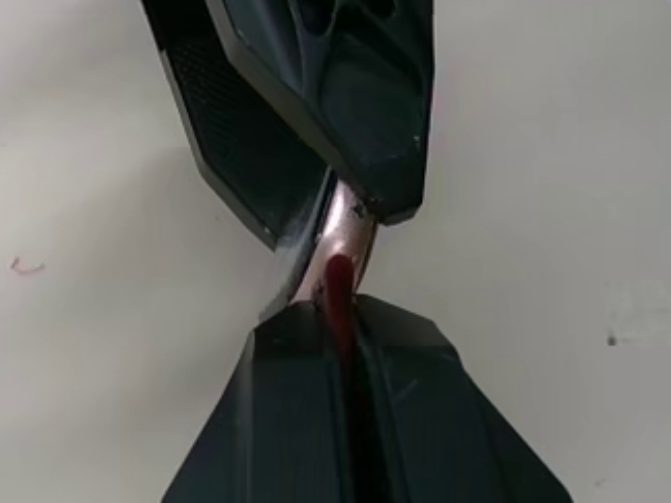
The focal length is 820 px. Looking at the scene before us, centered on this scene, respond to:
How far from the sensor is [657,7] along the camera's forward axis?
0.667 ft

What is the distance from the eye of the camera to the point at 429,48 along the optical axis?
0.105 m

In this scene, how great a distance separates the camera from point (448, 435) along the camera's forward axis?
0.227ft

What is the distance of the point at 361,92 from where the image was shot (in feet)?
0.330

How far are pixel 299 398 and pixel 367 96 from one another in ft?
0.146

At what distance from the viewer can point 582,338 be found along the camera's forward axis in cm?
16.7

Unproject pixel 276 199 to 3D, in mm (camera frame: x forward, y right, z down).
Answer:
(149, -11, -9)

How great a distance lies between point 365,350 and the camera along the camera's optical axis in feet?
0.259

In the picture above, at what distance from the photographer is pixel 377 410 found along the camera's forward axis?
2.81 inches

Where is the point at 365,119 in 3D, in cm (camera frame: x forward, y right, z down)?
(10.0, 0.3, -1.6)

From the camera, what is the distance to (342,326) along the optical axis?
8.6cm

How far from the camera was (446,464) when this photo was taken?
2.63 inches

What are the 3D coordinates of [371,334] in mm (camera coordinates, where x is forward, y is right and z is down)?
(82, 3, 8)
